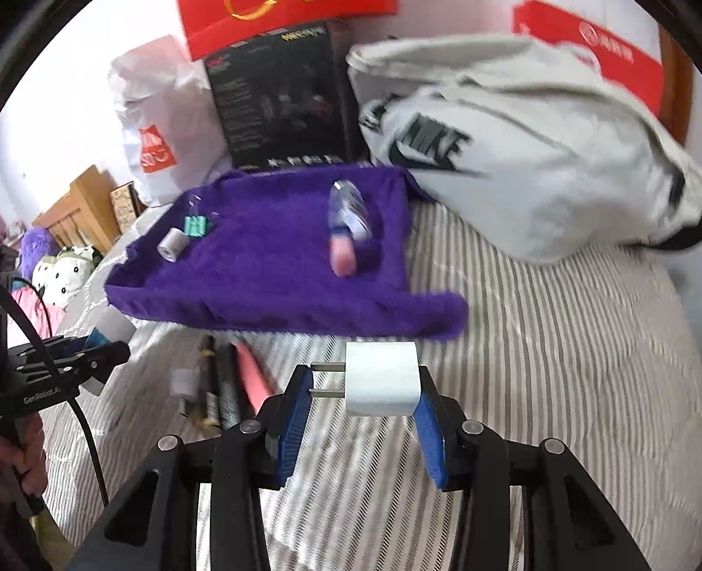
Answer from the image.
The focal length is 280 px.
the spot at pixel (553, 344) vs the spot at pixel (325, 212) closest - The spot at pixel (553, 344).
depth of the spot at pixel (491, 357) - 0.17 m.
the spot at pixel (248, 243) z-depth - 0.29 m.
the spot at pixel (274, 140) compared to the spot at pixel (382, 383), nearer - The spot at pixel (382, 383).
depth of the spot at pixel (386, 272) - 0.19 m.
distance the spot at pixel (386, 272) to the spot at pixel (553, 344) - 0.14 m.
